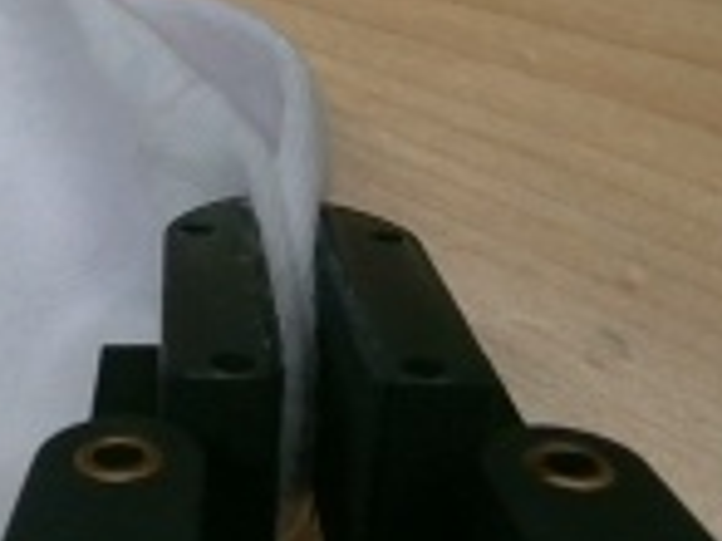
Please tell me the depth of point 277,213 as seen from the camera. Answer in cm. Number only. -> 11.0
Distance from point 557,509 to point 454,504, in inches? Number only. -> 0.4
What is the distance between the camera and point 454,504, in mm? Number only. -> 79
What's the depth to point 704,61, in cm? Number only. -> 14.8
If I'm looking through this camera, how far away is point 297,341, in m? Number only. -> 0.098
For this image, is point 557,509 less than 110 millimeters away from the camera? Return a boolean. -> true
